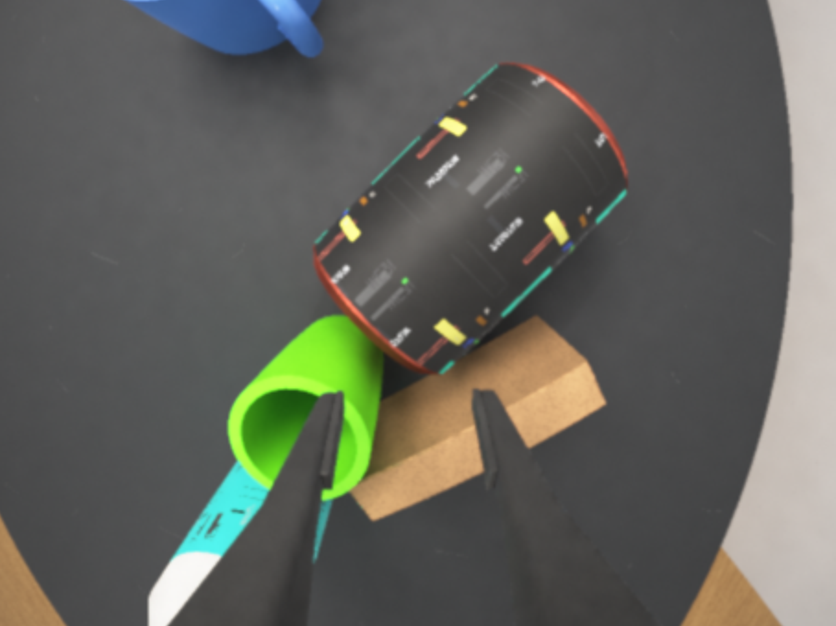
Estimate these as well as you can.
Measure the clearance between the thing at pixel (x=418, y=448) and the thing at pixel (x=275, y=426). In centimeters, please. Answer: 0.7
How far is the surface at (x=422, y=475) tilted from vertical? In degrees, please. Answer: 90
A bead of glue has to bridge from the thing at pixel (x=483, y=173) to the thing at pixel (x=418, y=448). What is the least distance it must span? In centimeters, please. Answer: 1.3
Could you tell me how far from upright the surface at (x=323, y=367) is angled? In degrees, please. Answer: 0
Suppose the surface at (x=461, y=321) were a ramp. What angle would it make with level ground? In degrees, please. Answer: 33
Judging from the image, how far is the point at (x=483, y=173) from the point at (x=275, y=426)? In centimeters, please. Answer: 12.4
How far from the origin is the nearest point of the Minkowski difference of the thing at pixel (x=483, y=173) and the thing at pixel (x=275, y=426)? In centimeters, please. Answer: 1.4
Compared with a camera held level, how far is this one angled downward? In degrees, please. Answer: 77
